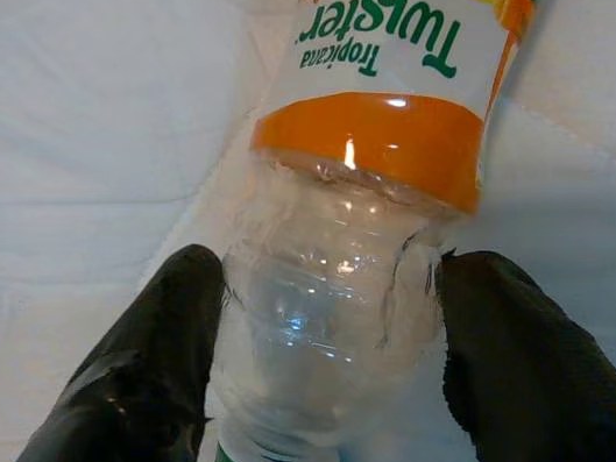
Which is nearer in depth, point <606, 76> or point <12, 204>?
Point <606, 76>.
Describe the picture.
Two black gripper fingers are on either side of a clear plastic Tropicana Twister bottle that appears upside down against a pale surface.
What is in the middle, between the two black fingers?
A clear plastic bottle
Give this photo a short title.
Gripper Holding an Upside-Down Bottle
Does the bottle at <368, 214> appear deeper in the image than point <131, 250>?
No.
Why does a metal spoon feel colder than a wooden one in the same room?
Metal conducts heat away from your hand faster than wood does.
